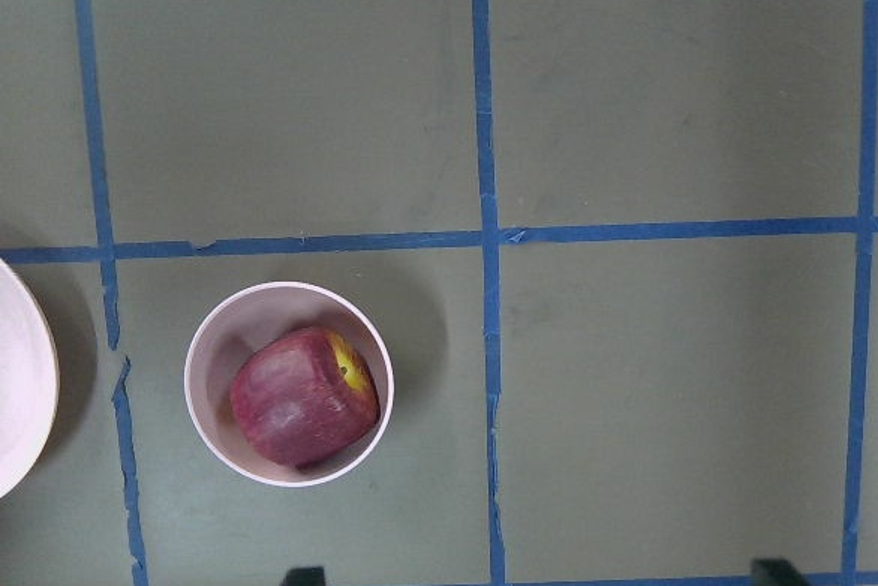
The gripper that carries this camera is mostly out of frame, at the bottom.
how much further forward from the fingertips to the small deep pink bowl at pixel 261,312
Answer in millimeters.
271 millimeters.
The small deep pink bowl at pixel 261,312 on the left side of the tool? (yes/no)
Yes.
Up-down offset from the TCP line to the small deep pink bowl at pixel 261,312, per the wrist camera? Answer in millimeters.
40 millimeters up.
